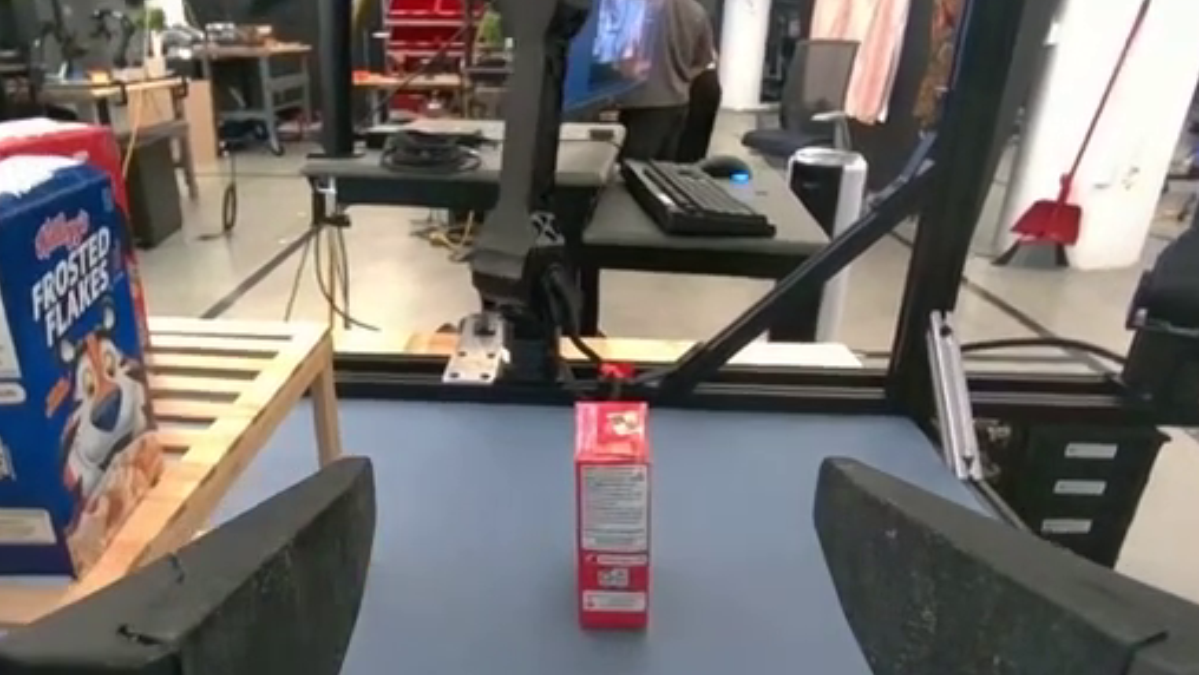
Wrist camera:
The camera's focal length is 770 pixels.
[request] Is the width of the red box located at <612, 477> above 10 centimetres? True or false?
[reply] False
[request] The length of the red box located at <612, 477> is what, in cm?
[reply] Around 13 centimetres
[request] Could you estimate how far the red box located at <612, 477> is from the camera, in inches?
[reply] Around 16 inches
